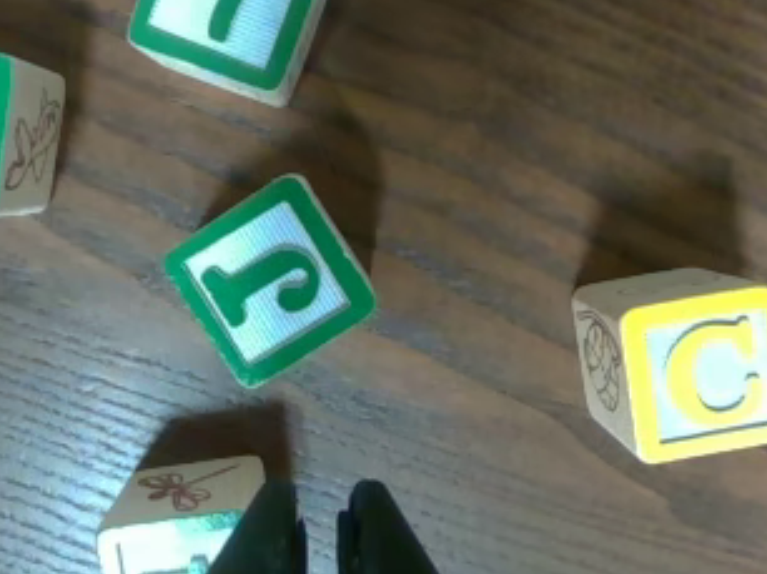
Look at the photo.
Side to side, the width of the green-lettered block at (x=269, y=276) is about 3.0 cm.
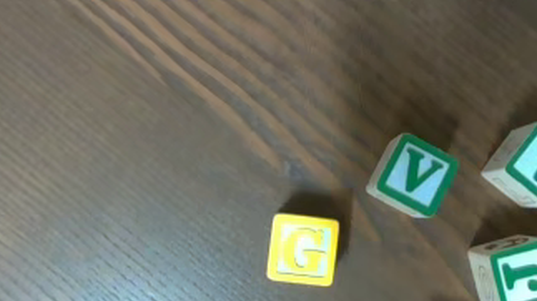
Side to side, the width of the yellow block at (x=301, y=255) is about 3.0 cm.
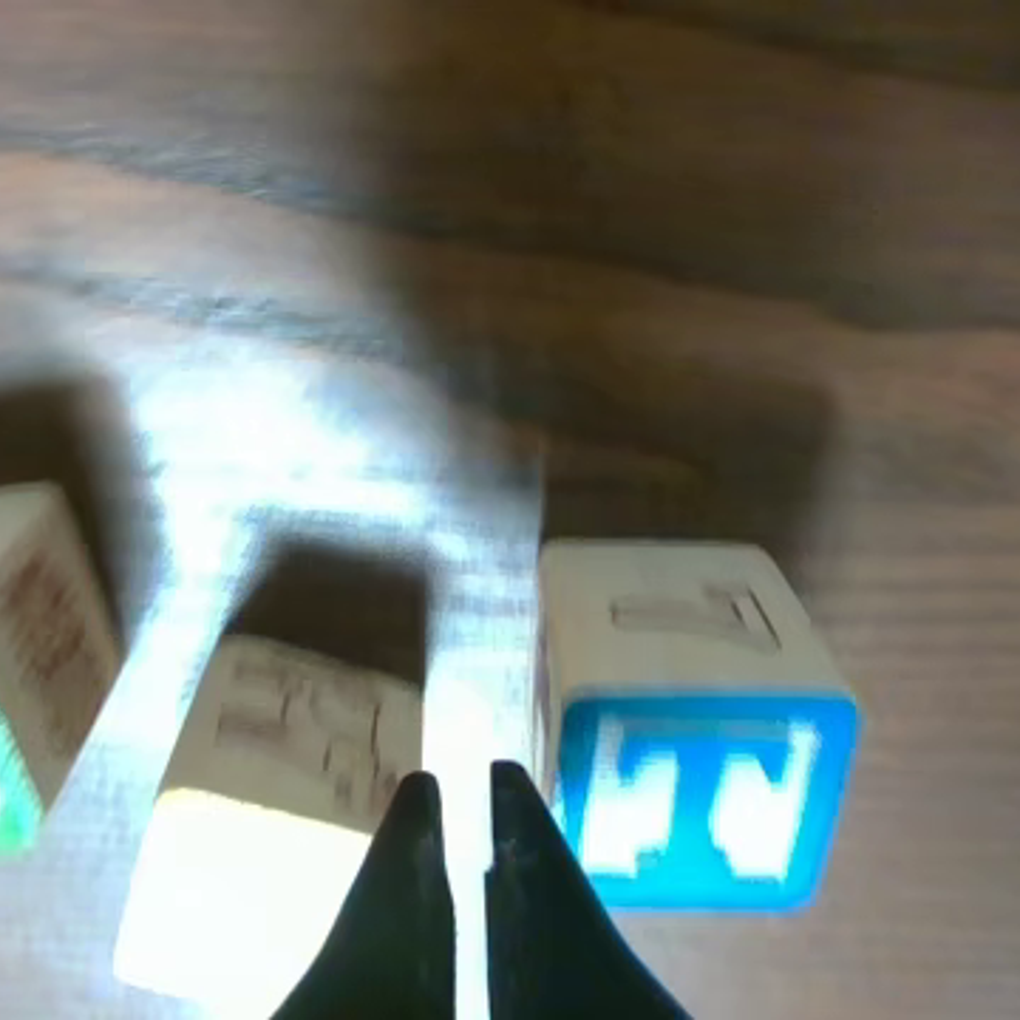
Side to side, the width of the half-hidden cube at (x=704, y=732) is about 3.0 cm.
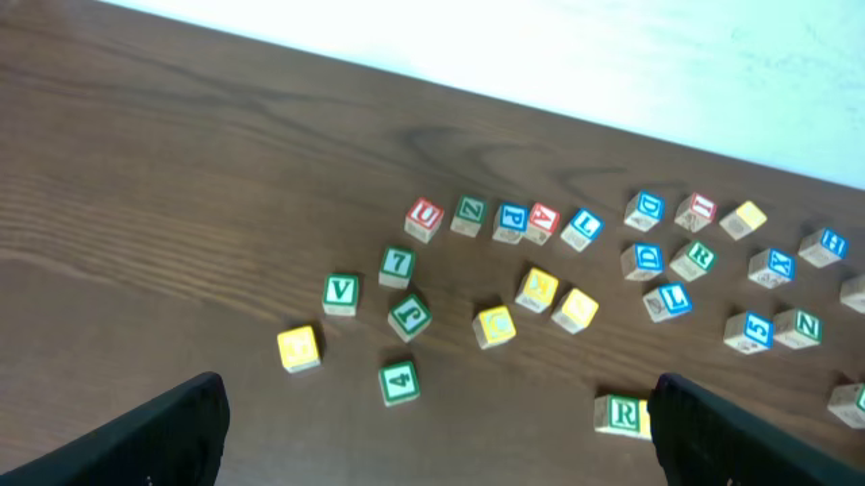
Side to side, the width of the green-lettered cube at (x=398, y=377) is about 3.2 cm.
